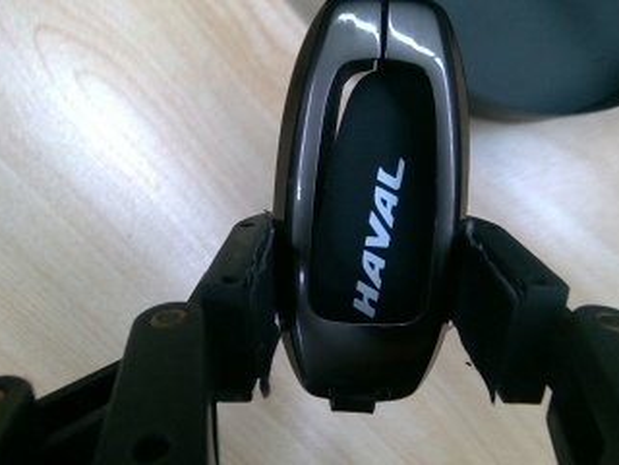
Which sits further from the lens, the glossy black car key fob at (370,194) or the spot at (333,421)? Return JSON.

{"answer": "spot at (333,421)"}

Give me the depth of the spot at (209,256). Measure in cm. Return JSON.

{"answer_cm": 17.7}

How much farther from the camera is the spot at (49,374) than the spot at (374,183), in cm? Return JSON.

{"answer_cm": 10.4}

